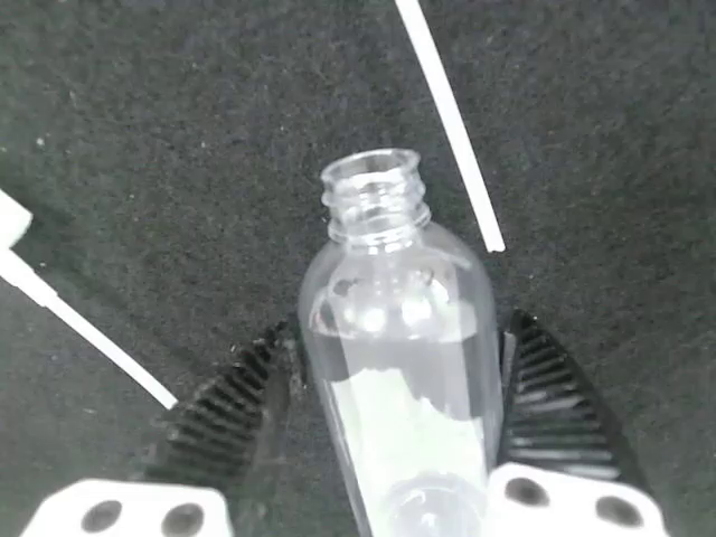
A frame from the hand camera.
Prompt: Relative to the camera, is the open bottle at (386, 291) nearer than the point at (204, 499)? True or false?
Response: False

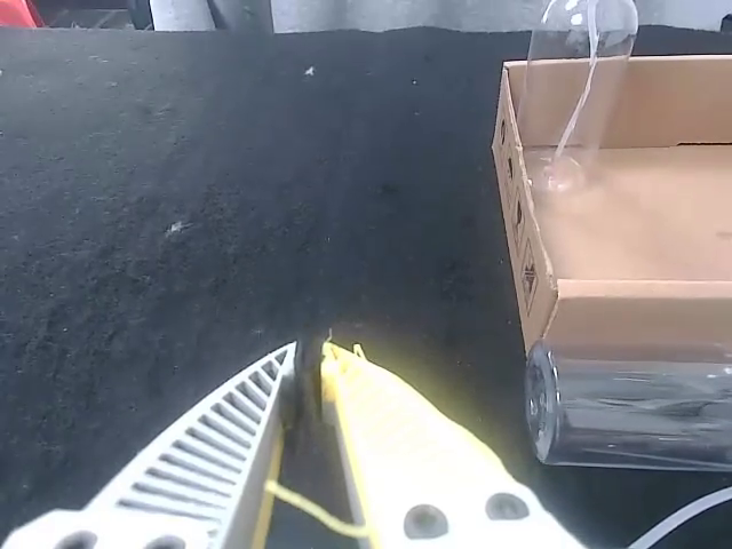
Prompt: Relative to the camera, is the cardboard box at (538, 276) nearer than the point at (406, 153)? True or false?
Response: True

